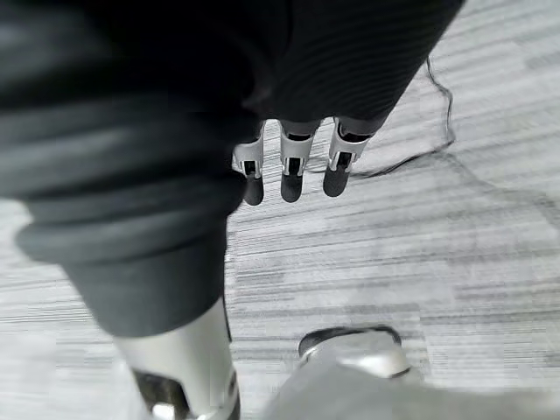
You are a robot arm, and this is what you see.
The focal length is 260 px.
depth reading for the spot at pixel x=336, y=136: 139 mm.
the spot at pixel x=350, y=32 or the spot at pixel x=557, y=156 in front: The spot at pixel x=350, y=32.
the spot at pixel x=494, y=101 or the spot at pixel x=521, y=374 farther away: The spot at pixel x=494, y=101.
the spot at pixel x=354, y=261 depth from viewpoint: 529 mm.
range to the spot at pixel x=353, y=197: 561 mm.
